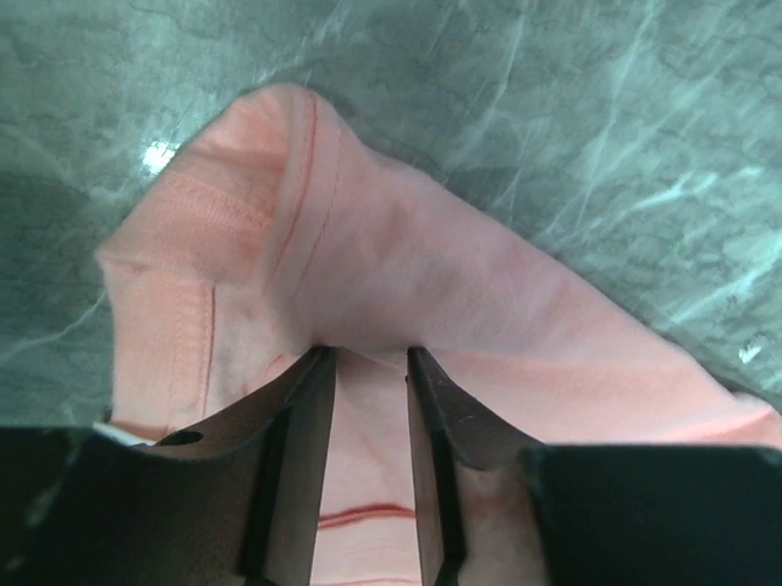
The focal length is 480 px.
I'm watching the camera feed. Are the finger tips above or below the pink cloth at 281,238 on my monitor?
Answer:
Below
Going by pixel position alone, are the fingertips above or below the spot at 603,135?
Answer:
Below
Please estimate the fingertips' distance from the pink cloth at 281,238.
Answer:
About 0.044 metres
